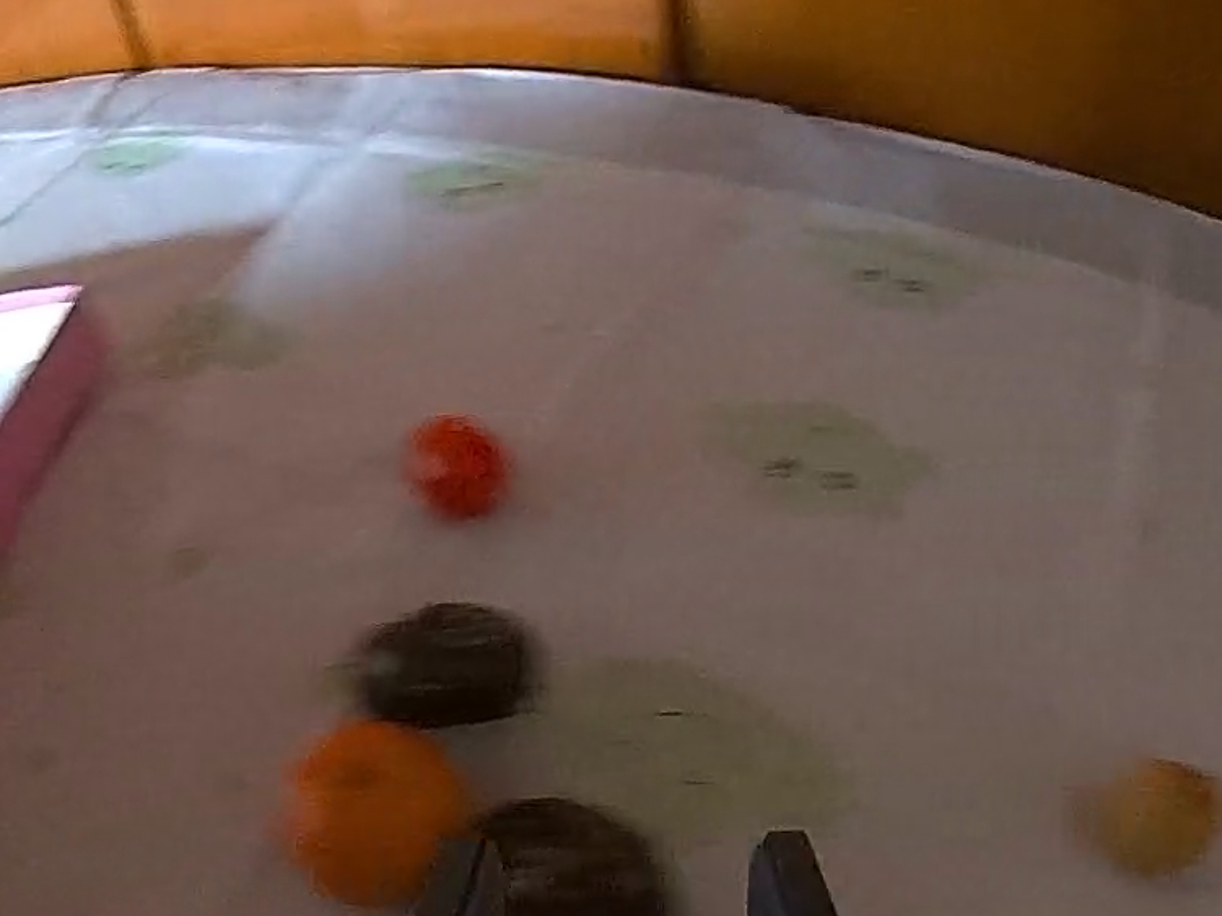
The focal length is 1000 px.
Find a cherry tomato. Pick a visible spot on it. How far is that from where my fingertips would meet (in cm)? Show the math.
Where the fingertips would meet: at (633, 870), depth ≈ 12.9 cm
Cherry tomato: at (459, 466), depth ≈ 25.6 cm
Forward = object depth − fingertip depth = 25.6 − 12.9 = 12.7 cm
Right of the fingertips ≈ -4.4 cm
Down from the fingertips ≈ -7.0 cm
Total distance = √(forward² + right² + down²) = √(12.7² + (-4.4)² + (-7.0)²) = 15.2 cm
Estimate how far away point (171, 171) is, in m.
0.409
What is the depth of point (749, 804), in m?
0.218
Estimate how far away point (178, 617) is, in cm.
25.6
